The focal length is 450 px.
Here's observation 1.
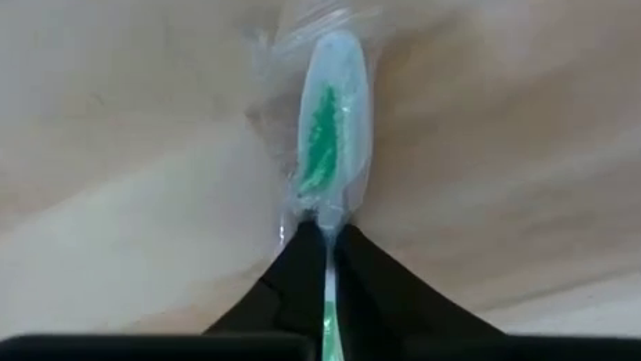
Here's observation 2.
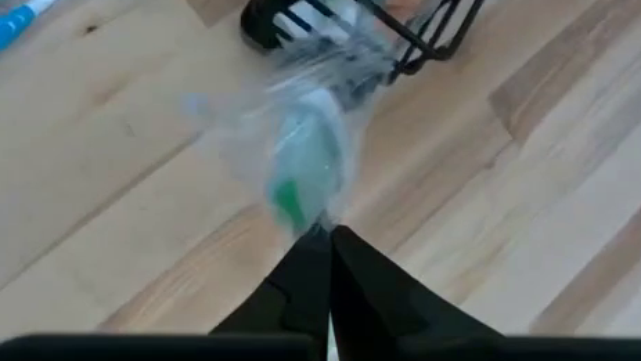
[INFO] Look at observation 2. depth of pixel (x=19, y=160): 20.8cm
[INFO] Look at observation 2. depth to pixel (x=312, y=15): 21.8cm
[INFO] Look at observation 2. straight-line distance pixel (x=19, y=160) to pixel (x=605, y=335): 37.2cm
